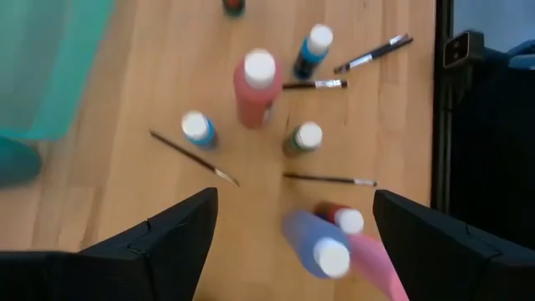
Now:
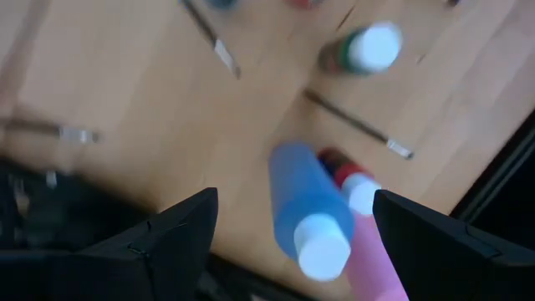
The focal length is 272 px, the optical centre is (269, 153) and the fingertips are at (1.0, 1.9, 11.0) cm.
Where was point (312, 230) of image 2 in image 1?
[322, 248]
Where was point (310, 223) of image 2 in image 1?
[319, 245]
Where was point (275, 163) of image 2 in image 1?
[287, 231]
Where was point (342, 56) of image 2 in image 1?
[294, 145]
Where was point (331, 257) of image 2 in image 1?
[339, 256]
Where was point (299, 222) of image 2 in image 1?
[314, 249]
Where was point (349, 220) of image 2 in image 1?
[344, 238]
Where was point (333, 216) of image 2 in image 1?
[332, 237]
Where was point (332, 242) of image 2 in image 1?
[336, 249]
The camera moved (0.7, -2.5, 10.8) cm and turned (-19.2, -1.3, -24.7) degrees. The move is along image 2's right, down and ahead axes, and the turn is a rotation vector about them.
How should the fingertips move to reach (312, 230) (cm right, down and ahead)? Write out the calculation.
Same point in image 1: (322, 248)
Lens distortion: small
Without the rotation = (322, 248) rotated by (19.2, 1.3, 24.7) degrees = (301, 170)
Parallax in y = 170 − 230 = -60 px
Pixels from centre = 170 − 153 = 17 px
Depth = (focal length × move down − pixels from centre × move ahead) / parallax = (272 × (-2.5) − 17 × 10.8) / (-60) = (-680 − 183.6) / (-60) = -863.6 / (-60) = 14.4 cm
Right of the camera = (x − centre x) × depth / focal length = (312 − 269) × 14.4 / 272 = 2.3 cm
Down from the camera = (y − centre y) × depth / focal length = (230 − 153) × 14.4 / 272 = 4.1 cm
From the fingertips = (right, down, depth) − fingertips = (2.3, 4.1, 14.4) − (1.0, 1.9, 11.0) = (1.3, 2.2, 3.4) cm
Would closing now pinch that exact spot? no
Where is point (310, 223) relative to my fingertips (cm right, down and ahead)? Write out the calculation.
Same point in image 1: (319, 245)
Lens distortion: small
Without the rotation = (319, 245) rotated by (19.2, 1.3, 24.7) degrees = (300, 166)
Parallax in y = 166 − 223 = -57 px
Pixels from centre = 166 − 153 = 13 px
Depth = (focal length × move down − pixels from centre × move ahead) / parallax = (272 × (-2.5) − 13 × 10.8) / (-57) = (-680 − 140.4) / (-57) = -820.4 / (-57) = 14.4 cm
Right of the camera = (x − centre x) × depth / focal length = (310 − 269) × 14.4 / 272 = 2.2 cm
Down from the camera = (y − centre y) × depth / focal length = (223 − 153) × 14.4 / 272 = 3.7 cm
From the fingertips = (right, down, depth) − fingertips = (2.2, 3.7, 14.4) − (1.0, 1.9, 11.0) = (1.2, 1.8, 3.4) cm
Would closing now pinch that exact spot? no
